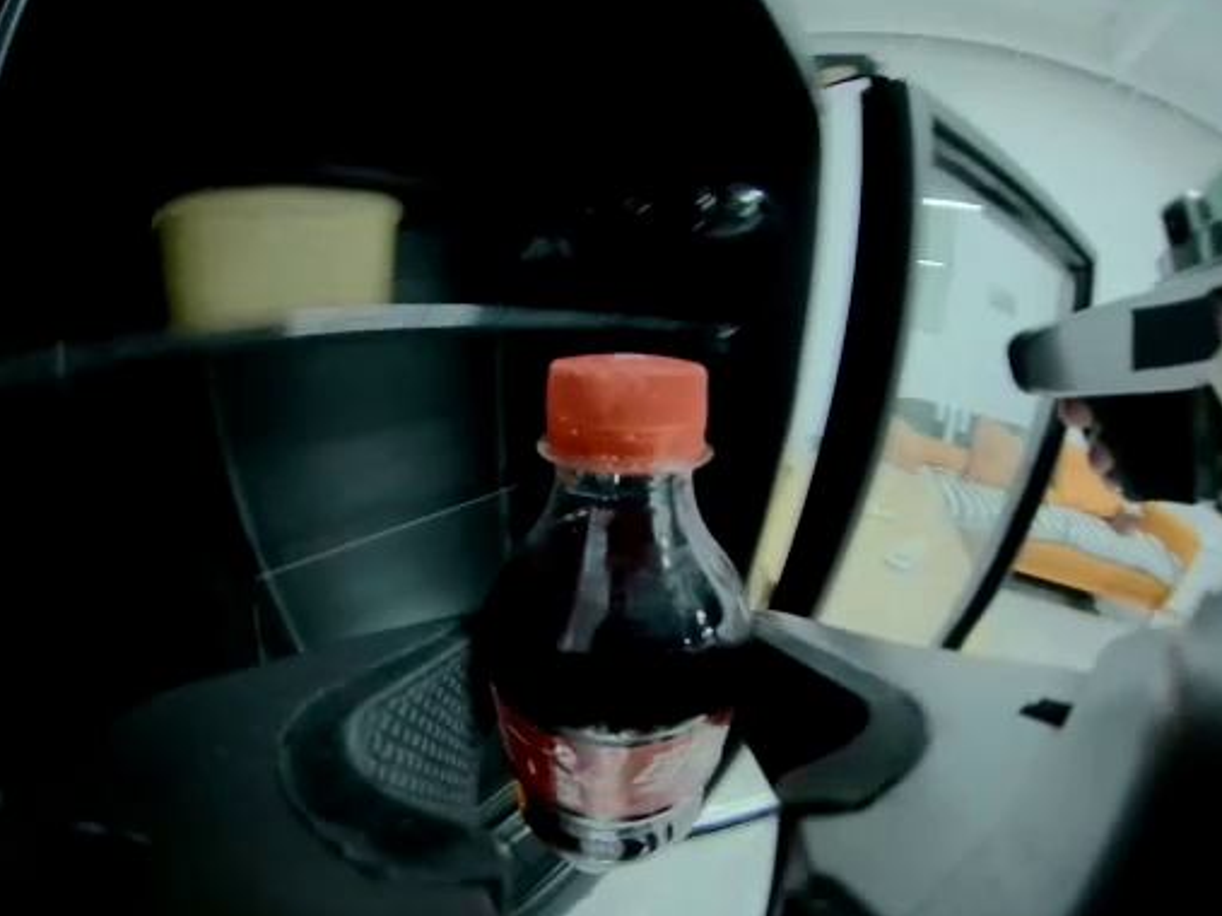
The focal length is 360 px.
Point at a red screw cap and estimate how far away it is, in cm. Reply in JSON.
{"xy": [627, 408], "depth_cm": 8.0}
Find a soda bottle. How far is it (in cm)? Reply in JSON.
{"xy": [618, 613], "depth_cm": 7.9}
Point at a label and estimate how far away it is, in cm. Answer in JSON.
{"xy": [601, 758], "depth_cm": 7.7}
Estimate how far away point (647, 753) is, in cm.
7.7
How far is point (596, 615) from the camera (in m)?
0.079
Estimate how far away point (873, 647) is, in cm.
7.0
